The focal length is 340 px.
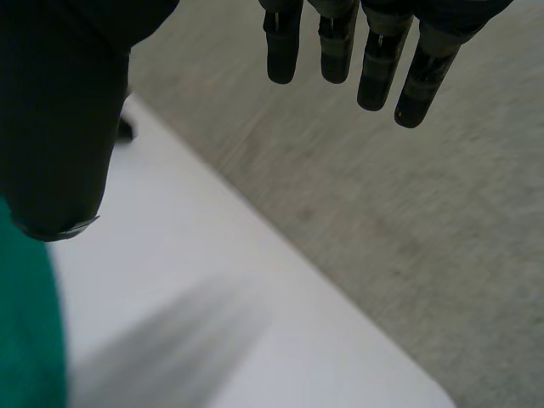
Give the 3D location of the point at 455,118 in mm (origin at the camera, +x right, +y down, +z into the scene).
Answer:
(315, -140, 562)

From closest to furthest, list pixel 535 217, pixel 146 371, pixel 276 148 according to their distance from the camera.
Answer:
pixel 146 371, pixel 535 217, pixel 276 148

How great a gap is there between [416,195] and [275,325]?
34.8 cm

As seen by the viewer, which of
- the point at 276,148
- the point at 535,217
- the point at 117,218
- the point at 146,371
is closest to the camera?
the point at 146,371

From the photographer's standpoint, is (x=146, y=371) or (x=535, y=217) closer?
(x=146, y=371)

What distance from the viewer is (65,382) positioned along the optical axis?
23.5cm

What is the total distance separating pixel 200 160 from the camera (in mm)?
740

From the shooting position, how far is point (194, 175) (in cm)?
65.0

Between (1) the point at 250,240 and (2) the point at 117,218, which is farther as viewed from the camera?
(1) the point at 250,240

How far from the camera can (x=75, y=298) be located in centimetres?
28.9

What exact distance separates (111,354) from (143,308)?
6.0 cm

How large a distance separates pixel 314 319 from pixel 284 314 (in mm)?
70

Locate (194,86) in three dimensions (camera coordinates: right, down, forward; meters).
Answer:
(-0.164, -0.252, 0.733)

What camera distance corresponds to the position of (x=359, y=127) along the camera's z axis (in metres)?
0.620

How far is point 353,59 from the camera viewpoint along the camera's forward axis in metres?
0.605

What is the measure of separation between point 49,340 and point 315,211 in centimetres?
50.0

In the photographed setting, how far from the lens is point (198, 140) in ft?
2.449

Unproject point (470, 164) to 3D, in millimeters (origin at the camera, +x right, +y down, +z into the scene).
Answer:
(341, -62, 563)

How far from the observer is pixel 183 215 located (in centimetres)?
50.7

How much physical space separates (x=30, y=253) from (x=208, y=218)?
282 millimetres

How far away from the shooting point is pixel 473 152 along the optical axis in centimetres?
55.8

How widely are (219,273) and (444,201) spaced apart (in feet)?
1.339

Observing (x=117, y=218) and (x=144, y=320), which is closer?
(x=144, y=320)
